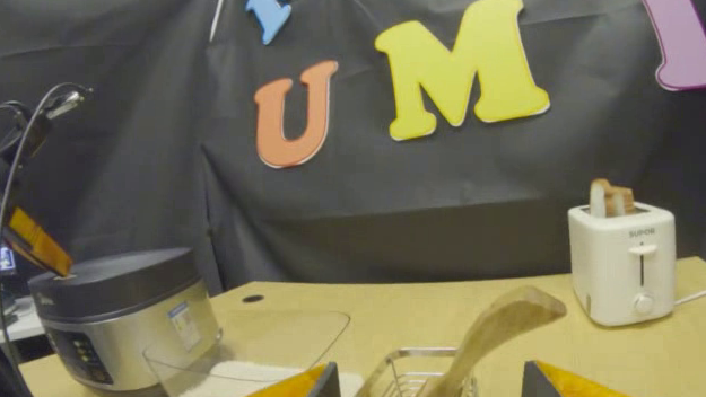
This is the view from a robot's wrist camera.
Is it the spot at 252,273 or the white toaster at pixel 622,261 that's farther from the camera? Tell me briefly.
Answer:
The spot at 252,273, by depth.
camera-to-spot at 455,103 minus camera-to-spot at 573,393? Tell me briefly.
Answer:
Around 23.8 in deeper.
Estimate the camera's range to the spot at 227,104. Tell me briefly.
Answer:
About 49.2 in.
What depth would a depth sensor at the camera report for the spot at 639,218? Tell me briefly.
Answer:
14.5 in from the camera.
